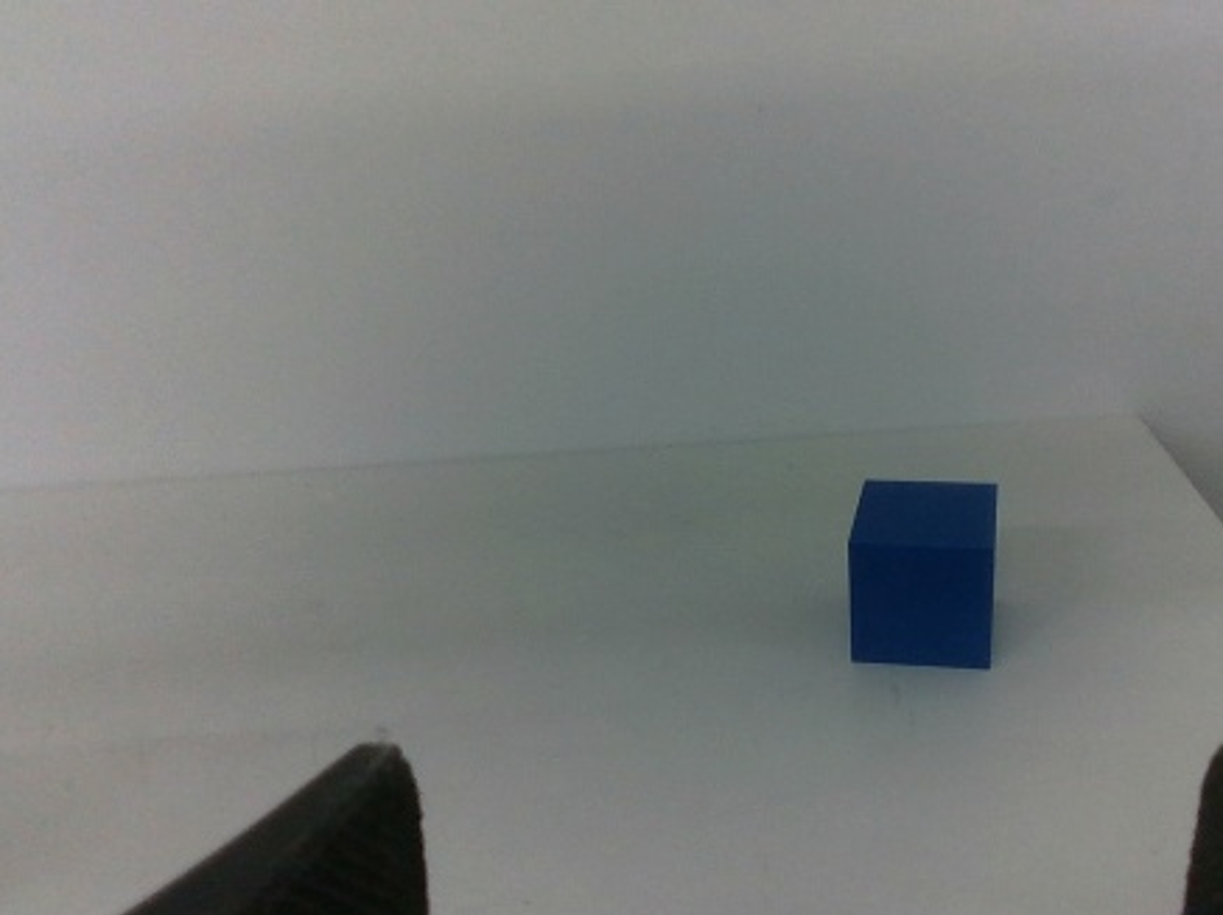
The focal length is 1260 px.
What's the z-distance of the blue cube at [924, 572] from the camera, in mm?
around 441 millimeters

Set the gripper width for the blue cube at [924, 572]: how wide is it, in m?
around 0.050 meters

